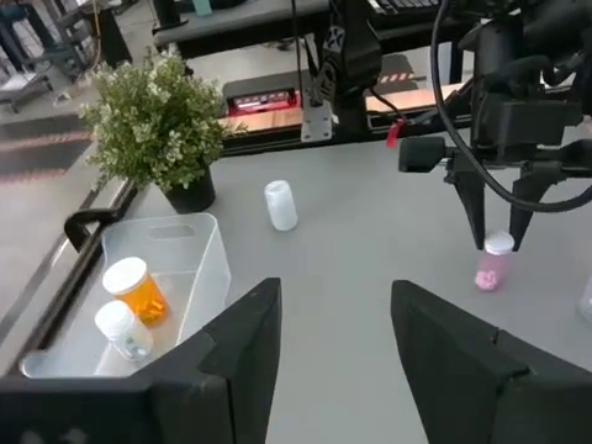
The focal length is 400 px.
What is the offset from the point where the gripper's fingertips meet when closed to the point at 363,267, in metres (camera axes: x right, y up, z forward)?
(0.064, -0.031, 0.342)

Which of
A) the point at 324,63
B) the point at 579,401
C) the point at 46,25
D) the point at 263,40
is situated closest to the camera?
the point at 579,401

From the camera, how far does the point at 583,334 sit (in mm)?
344

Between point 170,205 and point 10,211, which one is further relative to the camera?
point 10,211

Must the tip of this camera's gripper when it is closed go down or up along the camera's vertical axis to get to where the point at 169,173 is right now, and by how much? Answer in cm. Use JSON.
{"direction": "up", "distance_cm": 7.8}

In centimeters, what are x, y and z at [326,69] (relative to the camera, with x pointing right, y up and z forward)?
(4.5, 22.3, 58.7)

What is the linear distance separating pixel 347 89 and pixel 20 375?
53.7 centimetres

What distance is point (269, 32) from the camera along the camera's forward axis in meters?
0.85

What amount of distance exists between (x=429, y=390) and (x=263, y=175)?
56.0 cm

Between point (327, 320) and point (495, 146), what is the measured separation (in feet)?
0.74

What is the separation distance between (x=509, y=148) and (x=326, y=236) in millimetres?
234

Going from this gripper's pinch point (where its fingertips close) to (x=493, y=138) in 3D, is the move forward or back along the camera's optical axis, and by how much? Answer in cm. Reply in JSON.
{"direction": "forward", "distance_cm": 20.6}

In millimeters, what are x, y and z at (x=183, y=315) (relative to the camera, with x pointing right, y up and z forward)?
(-125, -104, 445)

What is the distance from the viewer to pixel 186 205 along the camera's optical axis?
1.874 ft

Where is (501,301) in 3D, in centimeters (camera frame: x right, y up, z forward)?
(20.1, -7.8, 38.4)

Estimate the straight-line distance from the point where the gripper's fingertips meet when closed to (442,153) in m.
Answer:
0.28

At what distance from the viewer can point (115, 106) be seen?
1.503 feet

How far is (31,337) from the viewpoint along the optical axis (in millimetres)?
442

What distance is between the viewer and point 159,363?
6.3 centimetres

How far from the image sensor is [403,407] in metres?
0.33

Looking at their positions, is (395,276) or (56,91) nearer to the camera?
(395,276)

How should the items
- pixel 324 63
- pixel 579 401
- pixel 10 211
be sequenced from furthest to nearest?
pixel 10 211, pixel 324 63, pixel 579 401

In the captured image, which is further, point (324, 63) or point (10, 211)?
point (10, 211)

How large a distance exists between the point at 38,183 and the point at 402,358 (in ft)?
9.52

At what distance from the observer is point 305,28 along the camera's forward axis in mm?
741

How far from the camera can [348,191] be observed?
0.56 meters

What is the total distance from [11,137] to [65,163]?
91.9 centimetres
